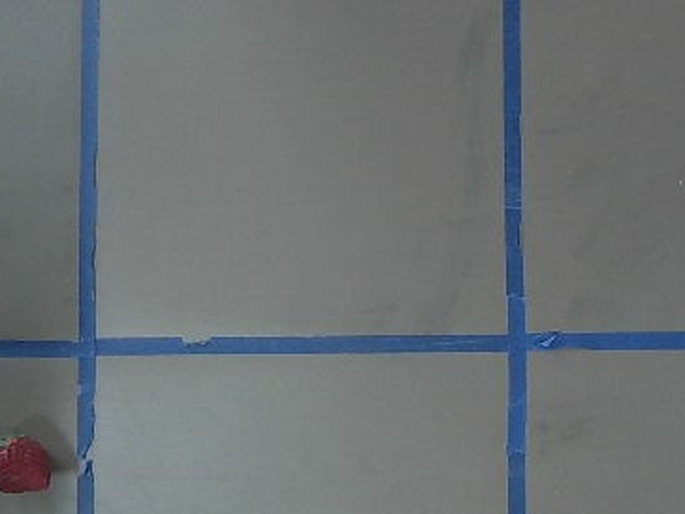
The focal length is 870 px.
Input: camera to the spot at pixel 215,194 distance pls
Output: 50.8 centimeters.
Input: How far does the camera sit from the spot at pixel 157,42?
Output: 51.8 centimeters.
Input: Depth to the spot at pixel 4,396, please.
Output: 50.5 centimeters.
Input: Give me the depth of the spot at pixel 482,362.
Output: 48.6 centimeters.
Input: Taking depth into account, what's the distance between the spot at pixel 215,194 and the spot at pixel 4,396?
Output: 16.5 centimeters.
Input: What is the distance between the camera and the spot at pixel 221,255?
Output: 50.4 centimeters.
